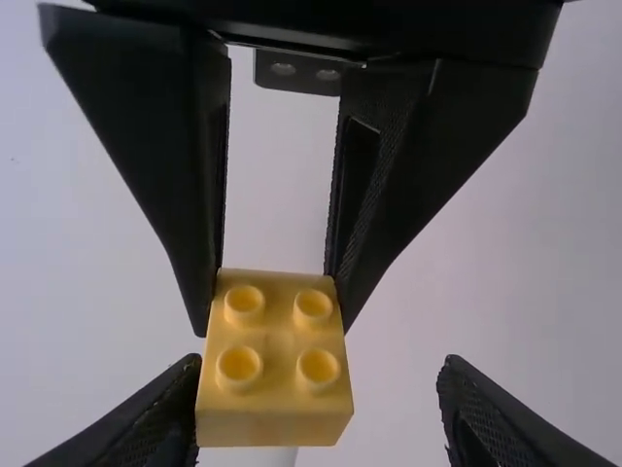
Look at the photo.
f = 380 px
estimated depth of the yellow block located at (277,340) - 8 centimetres
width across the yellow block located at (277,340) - 3 centimetres
